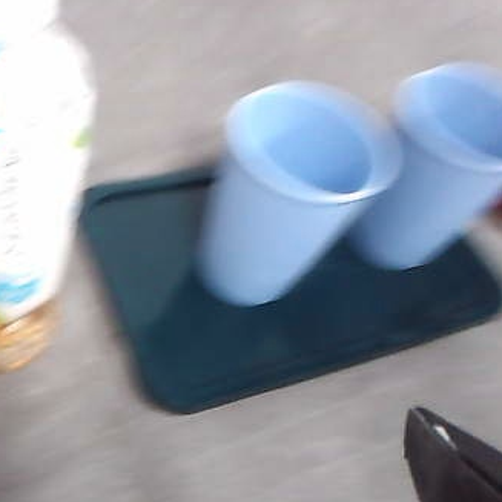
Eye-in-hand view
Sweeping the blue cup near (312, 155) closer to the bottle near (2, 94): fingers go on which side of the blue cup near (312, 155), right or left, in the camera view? right
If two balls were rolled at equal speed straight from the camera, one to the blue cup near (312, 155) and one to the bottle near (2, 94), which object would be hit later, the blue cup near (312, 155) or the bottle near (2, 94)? the blue cup
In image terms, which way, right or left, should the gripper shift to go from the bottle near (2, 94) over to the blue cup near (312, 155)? right
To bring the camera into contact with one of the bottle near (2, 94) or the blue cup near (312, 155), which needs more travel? the blue cup
